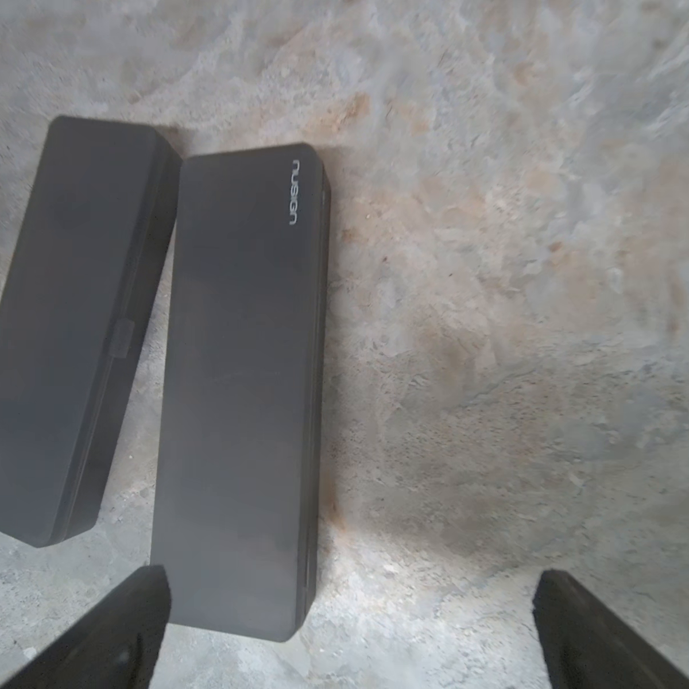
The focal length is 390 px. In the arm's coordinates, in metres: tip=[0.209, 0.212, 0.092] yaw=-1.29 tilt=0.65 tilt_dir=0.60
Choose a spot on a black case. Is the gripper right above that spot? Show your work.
Black case: at (35, 453)
Spot straight below the gripper: (397, 507)
Error right in the picture ≈ -0.176 m
Error up in the picture ≈ 0.020 m
Picture right, in the arm's axes = (cos(yaw), sin(yaw)) = (cos(-1.29), sin(-1.29)) = (0.277, -0.961)
Picture up, in the arm's axes = (-sin(yaw), cos(yaw)) = (0.961, 0.277)
Move = error right × picture right + error up × picture up = -0.176 × (0.277, -0.961) + 0.020 × (0.961, 0.277) = (-0.030, 0.175) m
Target = tip + move = (0.209, 0.212) + (-0.030, 0.175) = (0.179, 0.387) m
Distance to move = √((-0.030)² + 0.175²) = 0.178 m
Lined up (within 0.02 m)? 0.178 ≥ 0.02, so no
